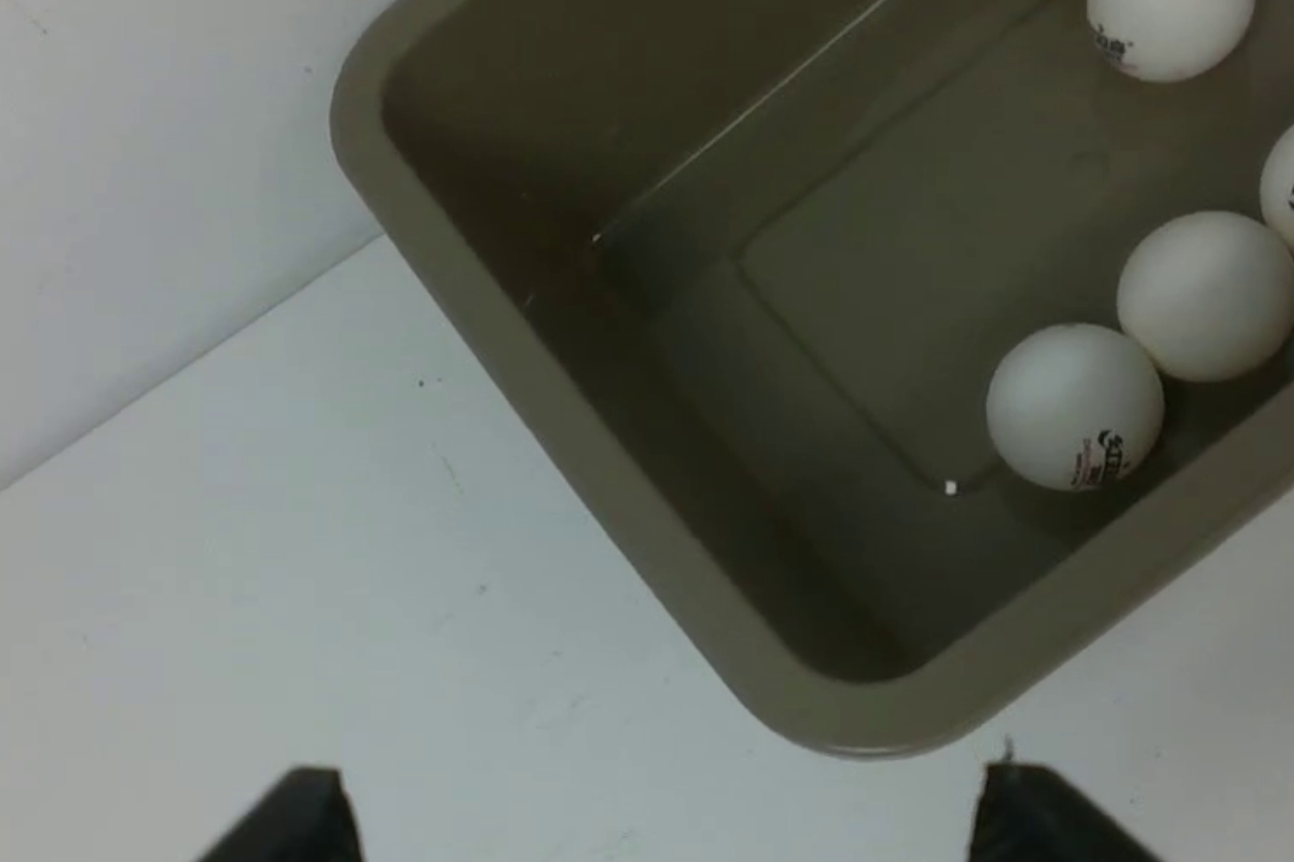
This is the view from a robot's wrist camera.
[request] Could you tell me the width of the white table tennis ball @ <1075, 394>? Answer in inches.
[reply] 1.5 in
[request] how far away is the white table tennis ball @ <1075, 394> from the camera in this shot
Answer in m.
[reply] 0.356 m or so.
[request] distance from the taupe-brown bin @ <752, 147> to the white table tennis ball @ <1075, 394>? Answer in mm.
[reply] 129 mm or so.
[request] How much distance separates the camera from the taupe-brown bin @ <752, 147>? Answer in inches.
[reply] About 17.2 in.
